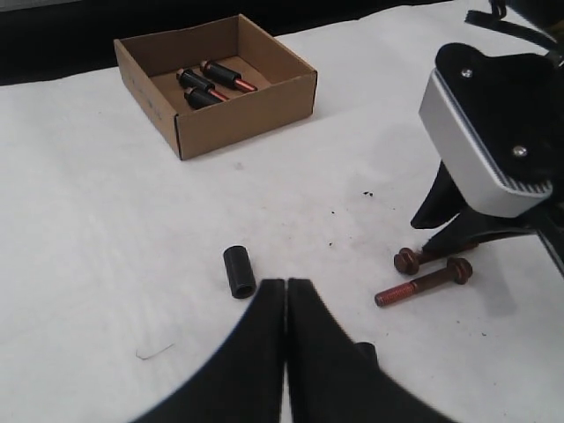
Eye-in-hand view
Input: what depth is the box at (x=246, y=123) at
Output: Around 0.395 meters.
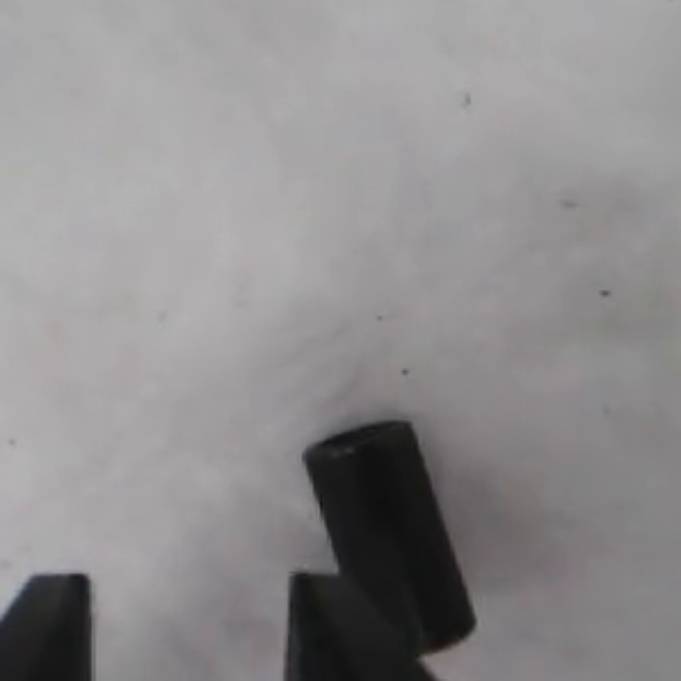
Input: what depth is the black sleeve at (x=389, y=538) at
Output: Around 0.173 meters.
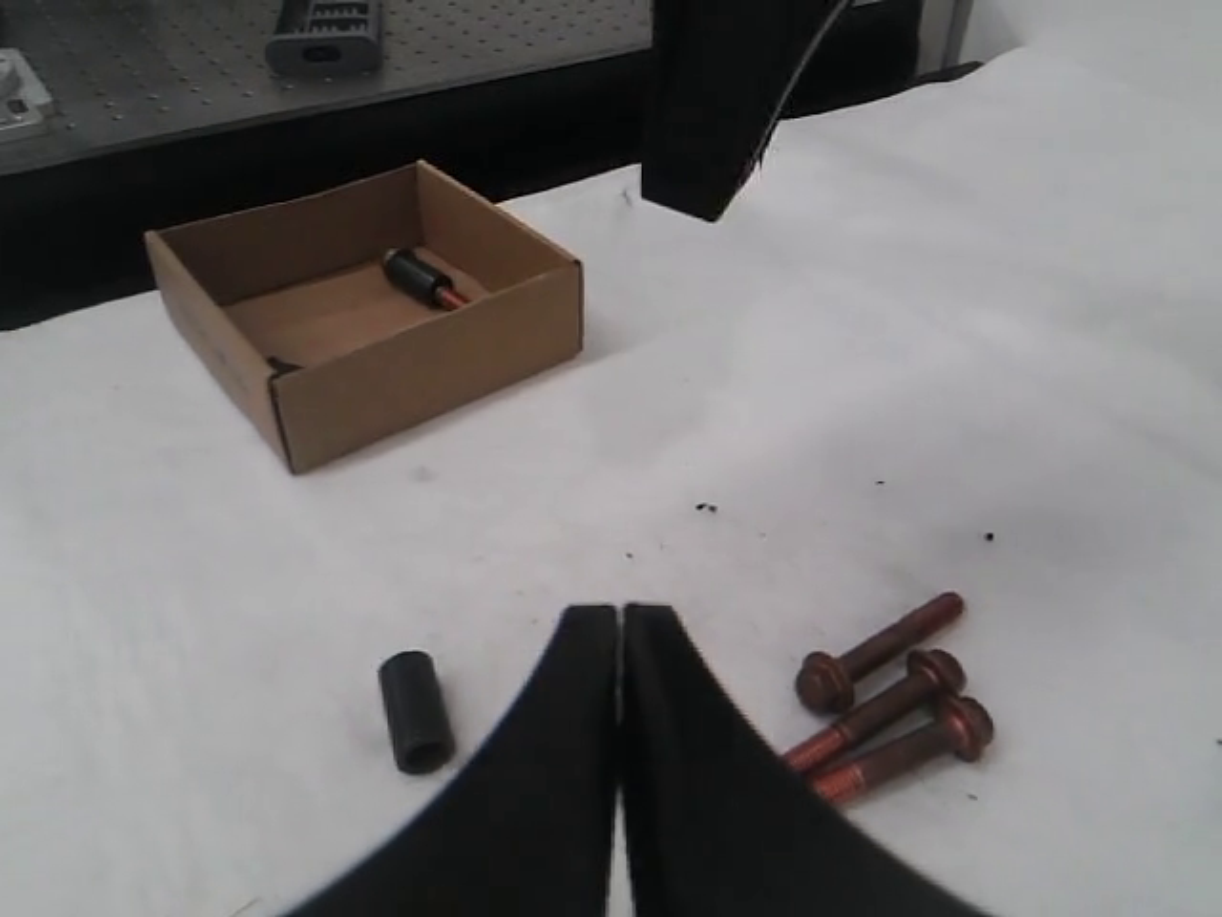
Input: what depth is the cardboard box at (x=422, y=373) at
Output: Around 0.397 meters.
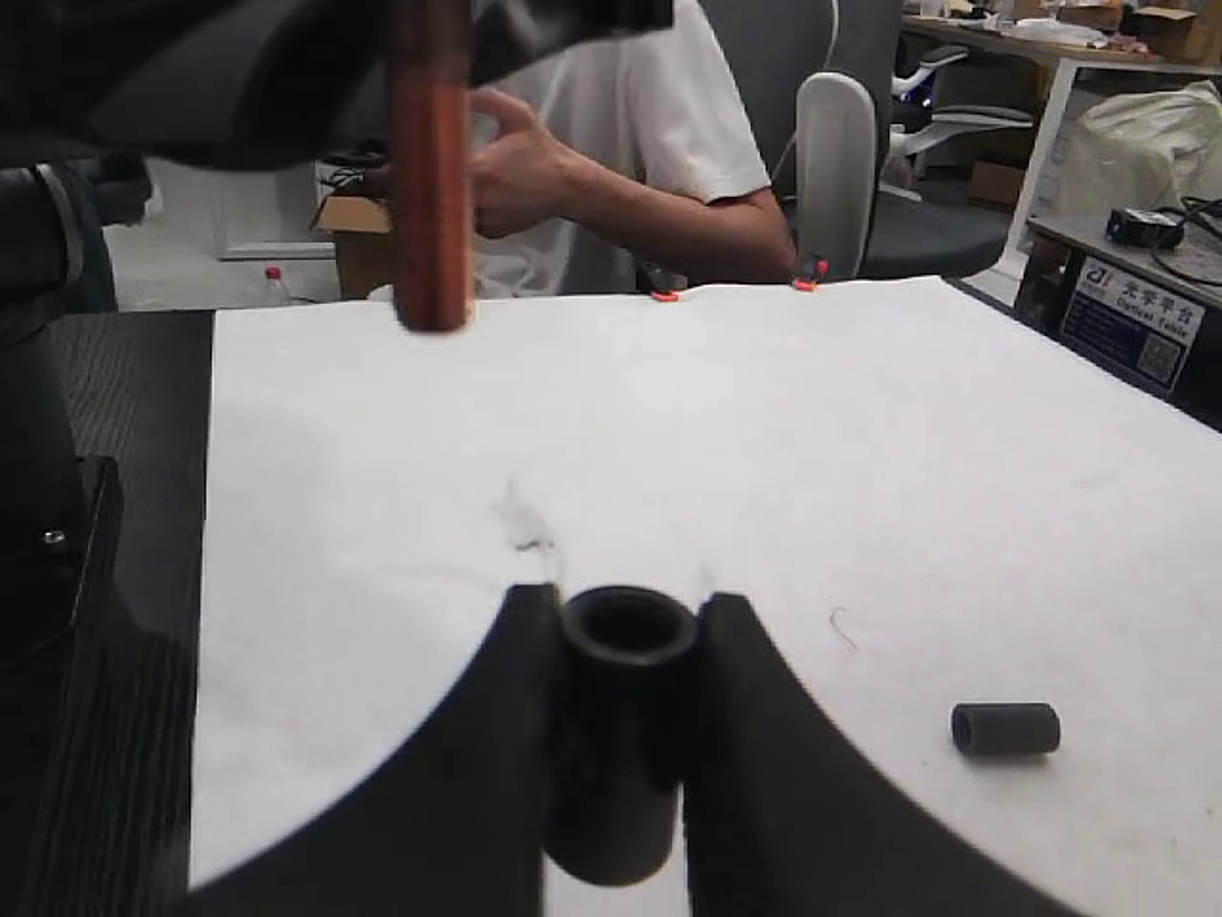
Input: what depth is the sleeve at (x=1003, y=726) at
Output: Around 0.334 meters.
